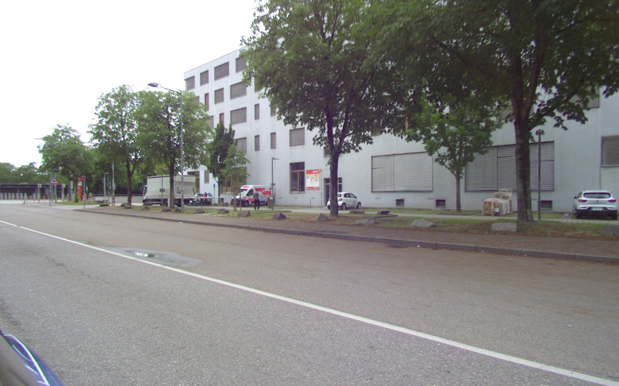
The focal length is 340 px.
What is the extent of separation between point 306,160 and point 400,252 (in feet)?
96.8

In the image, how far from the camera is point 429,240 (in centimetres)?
990

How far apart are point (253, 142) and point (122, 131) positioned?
16161 mm

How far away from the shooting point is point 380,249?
915 centimetres

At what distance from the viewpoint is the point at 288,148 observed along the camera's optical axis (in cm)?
3930

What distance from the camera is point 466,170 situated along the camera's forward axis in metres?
27.5

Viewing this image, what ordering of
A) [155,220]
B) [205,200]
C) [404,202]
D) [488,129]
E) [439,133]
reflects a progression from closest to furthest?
[155,220] → [488,129] → [439,133] → [404,202] → [205,200]

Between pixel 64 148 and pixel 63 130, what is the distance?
902cm

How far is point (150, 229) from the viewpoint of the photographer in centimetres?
1499

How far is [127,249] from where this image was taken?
940cm

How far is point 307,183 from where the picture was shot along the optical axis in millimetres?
37499

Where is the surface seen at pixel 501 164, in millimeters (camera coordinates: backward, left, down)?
(-25988, -14593, -2122)

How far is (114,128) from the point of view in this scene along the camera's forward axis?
3164cm

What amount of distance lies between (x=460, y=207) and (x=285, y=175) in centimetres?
2069

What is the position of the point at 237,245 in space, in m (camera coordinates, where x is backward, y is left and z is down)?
(-10.02, 2.16, 1.54)

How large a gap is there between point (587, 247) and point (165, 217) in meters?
19.8

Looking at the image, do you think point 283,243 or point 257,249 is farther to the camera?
point 283,243

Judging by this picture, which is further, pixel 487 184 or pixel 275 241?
pixel 487 184

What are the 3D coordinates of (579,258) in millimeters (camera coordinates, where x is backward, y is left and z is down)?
(-7428, -5851, 1381)

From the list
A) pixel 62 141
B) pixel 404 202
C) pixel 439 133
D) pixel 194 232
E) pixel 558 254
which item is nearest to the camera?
pixel 558 254

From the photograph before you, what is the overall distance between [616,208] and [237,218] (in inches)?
802

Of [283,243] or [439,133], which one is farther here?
[439,133]

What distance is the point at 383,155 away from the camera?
105 ft
